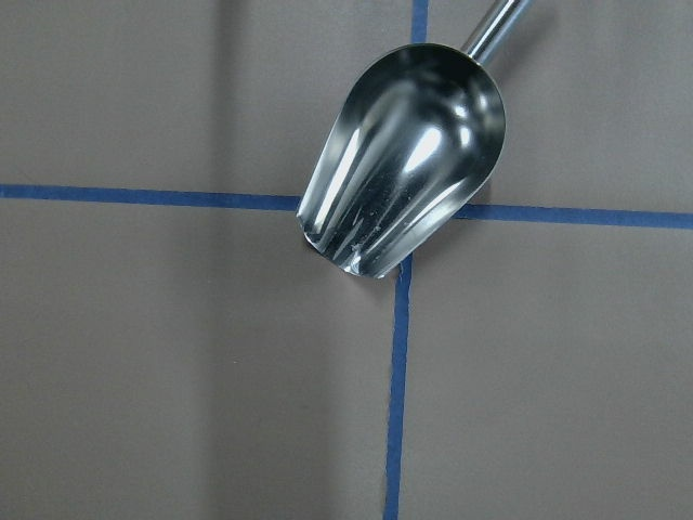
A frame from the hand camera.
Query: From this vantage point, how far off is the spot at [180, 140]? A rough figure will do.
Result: 0.35 meters
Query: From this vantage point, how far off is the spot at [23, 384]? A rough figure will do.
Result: 0.36 meters
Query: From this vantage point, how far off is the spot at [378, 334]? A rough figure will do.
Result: 0.34 meters
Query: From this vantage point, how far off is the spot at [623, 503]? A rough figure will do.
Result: 0.32 meters
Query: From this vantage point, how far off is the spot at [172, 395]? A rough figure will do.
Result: 0.35 meters
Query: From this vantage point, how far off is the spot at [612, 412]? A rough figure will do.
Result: 0.32 meters
